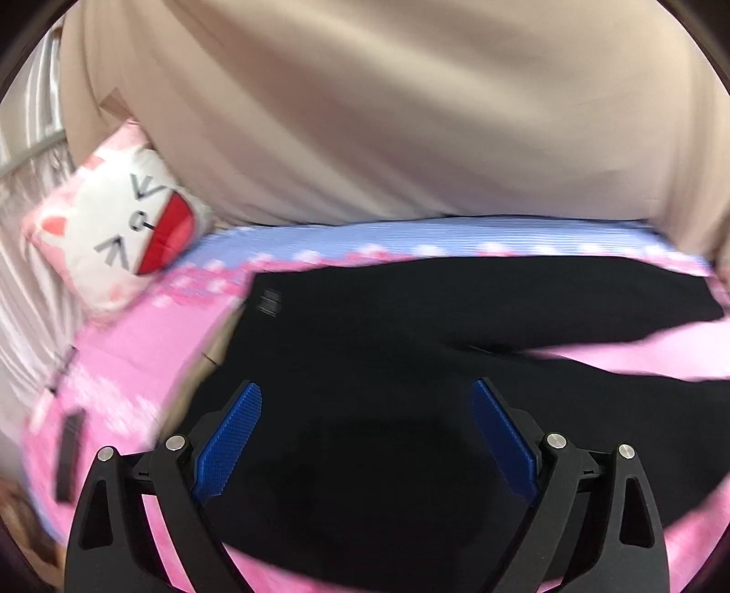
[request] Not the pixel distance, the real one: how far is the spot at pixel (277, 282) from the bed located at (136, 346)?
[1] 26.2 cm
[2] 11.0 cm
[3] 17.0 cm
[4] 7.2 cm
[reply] 1
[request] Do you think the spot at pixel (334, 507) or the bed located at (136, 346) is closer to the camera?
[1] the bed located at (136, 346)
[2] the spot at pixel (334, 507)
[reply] 2
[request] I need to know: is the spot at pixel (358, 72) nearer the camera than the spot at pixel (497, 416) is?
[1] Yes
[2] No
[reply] 2
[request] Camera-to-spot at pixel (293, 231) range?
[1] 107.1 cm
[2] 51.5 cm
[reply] 2
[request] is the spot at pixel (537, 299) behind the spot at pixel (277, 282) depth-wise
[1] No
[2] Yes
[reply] 1
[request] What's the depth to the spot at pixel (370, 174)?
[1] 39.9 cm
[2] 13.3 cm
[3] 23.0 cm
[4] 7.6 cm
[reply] 1
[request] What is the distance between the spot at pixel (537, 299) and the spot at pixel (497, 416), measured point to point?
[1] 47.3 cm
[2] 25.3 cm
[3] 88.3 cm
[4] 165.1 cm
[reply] 2
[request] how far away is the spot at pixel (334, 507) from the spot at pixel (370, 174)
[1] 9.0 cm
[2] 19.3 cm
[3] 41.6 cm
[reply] 3
